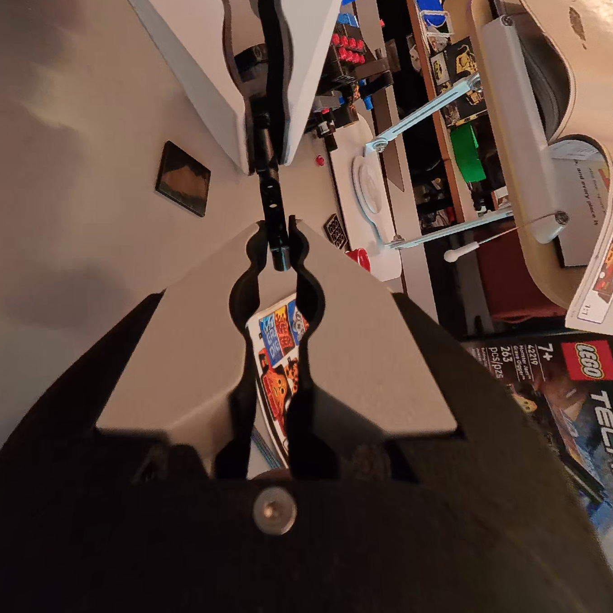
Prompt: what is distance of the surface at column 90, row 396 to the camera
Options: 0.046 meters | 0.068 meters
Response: 0.068 meters

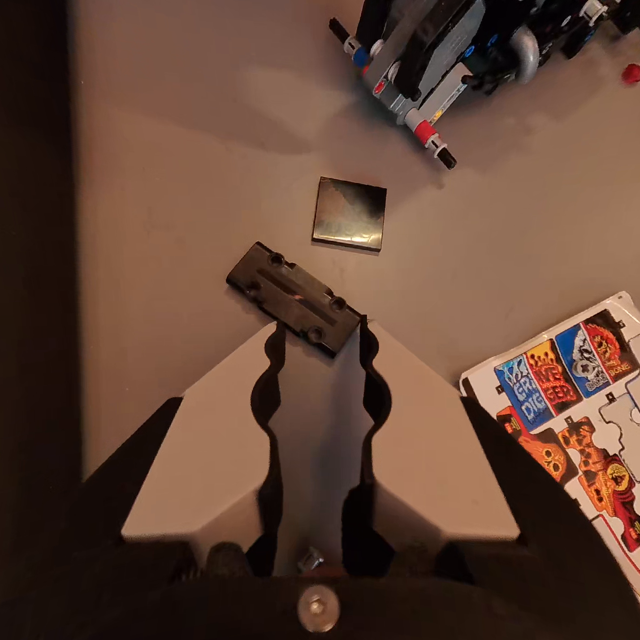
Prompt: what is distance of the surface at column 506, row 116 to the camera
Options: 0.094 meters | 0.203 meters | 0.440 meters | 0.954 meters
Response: 0.203 meters

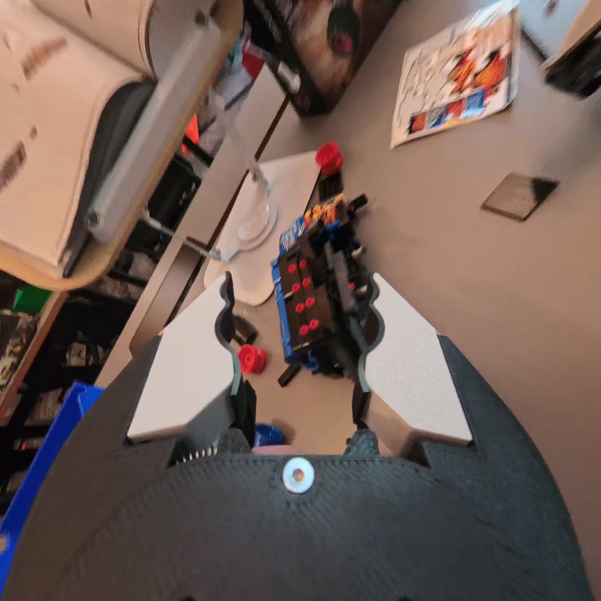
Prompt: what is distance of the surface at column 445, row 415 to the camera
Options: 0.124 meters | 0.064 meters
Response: 0.064 meters

